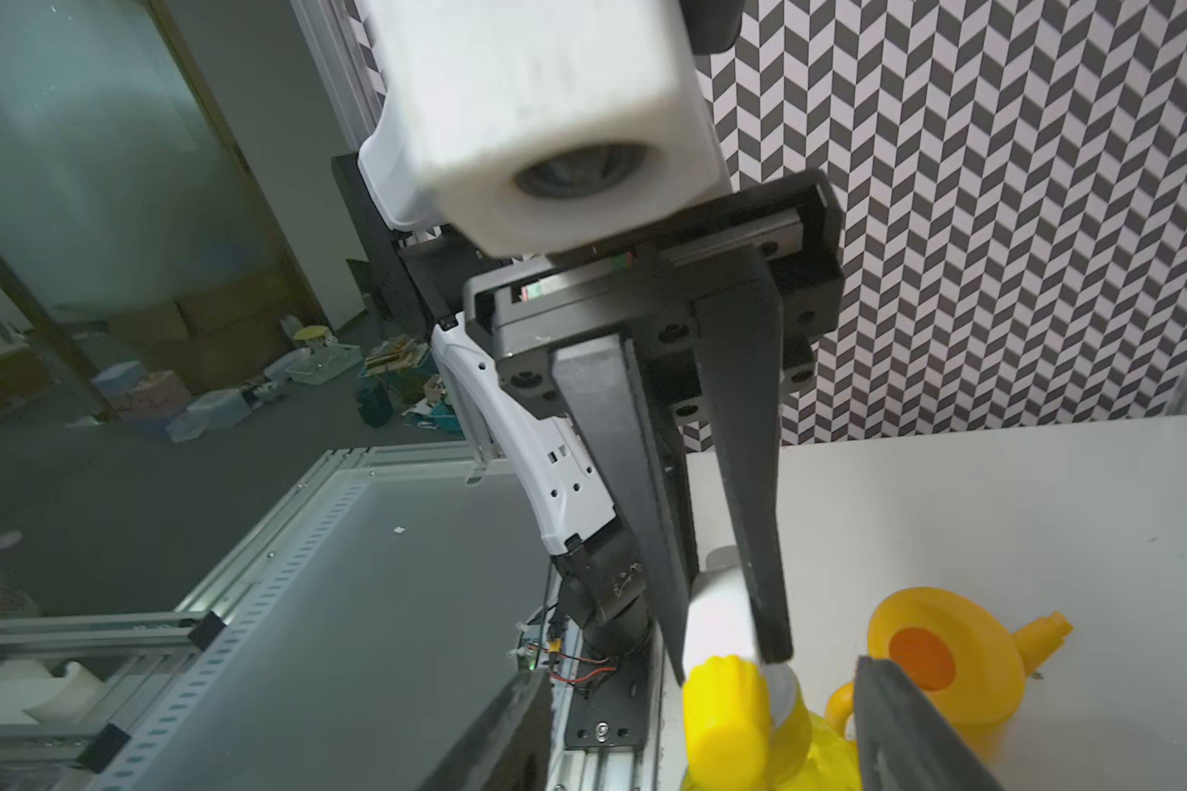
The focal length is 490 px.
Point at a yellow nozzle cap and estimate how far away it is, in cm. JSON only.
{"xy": [722, 691], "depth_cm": 9.7}
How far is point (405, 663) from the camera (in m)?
0.486
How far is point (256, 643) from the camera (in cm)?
52.1
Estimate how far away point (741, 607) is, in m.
0.113
